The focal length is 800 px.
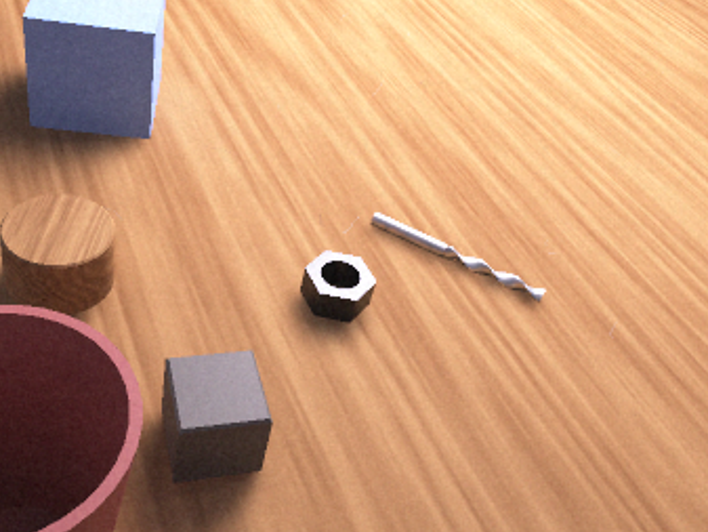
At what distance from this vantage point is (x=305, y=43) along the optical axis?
19.40 inches

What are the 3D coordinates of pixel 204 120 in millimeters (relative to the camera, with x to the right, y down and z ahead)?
(-78, -76, 410)

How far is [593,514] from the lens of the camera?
0.286 meters

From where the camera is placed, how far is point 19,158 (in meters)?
0.358

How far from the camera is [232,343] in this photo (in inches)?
12.03

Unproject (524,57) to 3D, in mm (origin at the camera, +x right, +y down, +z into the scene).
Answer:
(112, -138, 536)

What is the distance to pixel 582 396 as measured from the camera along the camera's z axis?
1.067ft

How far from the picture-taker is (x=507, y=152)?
0.446 metres

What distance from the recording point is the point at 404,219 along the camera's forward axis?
0.384m

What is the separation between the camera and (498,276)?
360 millimetres
